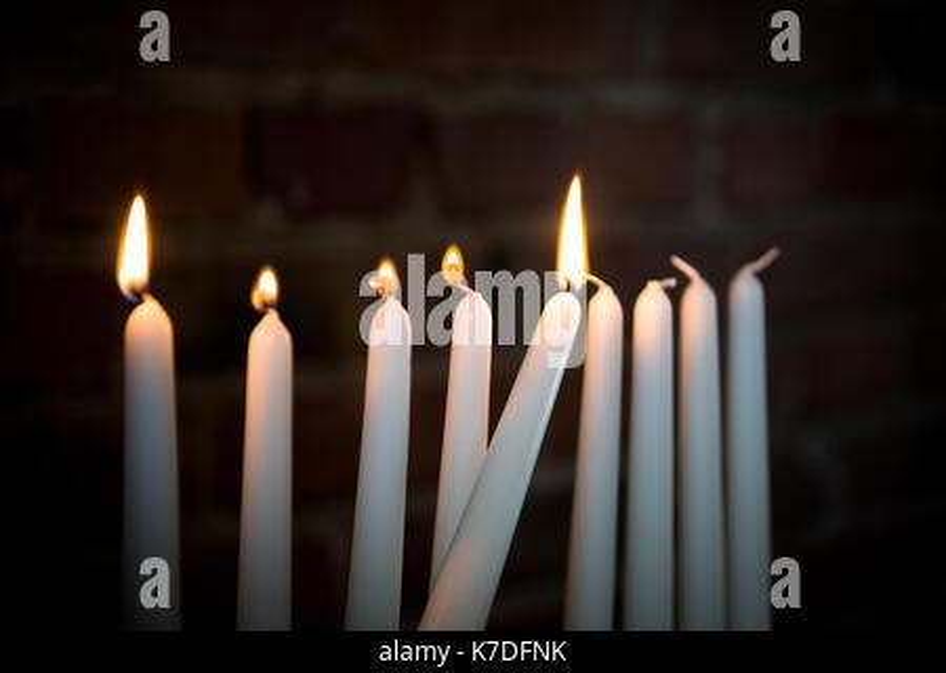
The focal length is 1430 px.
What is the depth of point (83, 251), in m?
0.745
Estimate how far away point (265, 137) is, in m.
0.792
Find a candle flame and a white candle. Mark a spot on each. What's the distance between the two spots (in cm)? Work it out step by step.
Candle flame: at (572, 240), depth ≈ 56.4 cm
White candle: at (509, 459), depth ≈ 52.7 cm
Difference in the image plane ≈ 8.7 cm
Depth difference = 56.4 - 52.7 = 3.7 cm
Distance = √(difference in the image plane² + depth difference²) = √(8.7² + 3.7²) = 9.5 cm
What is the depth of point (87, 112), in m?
0.736
